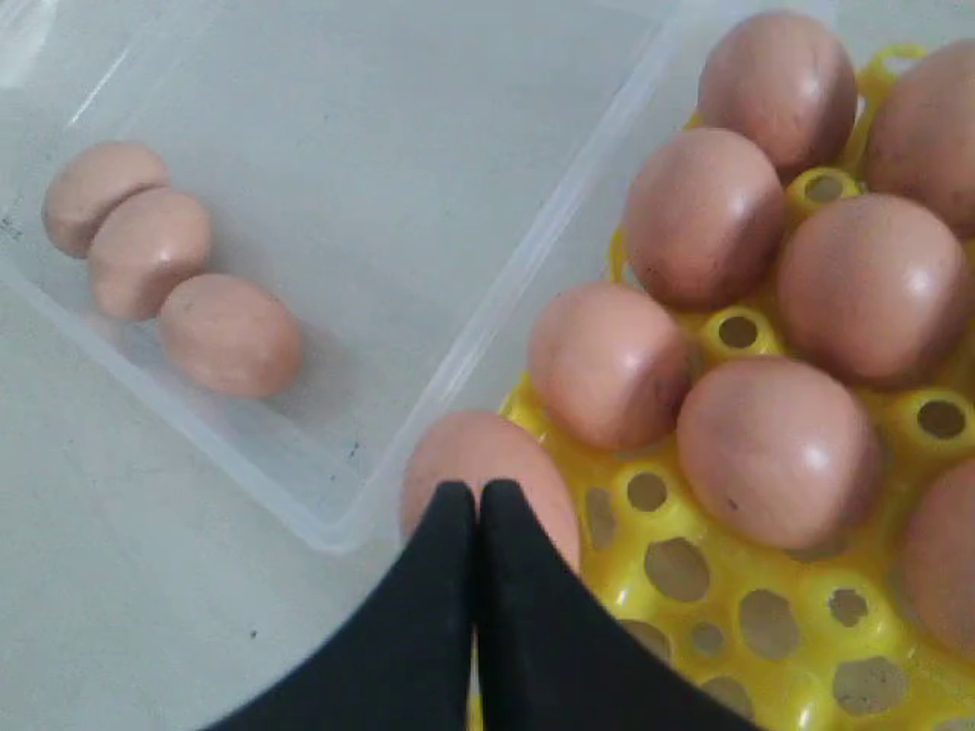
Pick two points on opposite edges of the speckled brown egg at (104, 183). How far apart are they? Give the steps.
True size ≈ 5.4 cm
Endpoints: (47, 235), (145, 148)
Size in the image = √((145 − 47)² + (235 − 148)²) = 131 px
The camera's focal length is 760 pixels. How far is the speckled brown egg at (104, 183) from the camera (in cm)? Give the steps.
Distance from the camera = focal length × true size / size in the image = 760 × 5.4 / 131 = 31.3 cm
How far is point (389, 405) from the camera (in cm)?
27.6
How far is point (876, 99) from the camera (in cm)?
21.2
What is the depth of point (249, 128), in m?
0.353
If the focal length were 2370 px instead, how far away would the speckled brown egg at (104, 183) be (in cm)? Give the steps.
Distance from the camera = focal length × true size / size in the image = 2370 × 5.4 / 131 = 97.7 cm
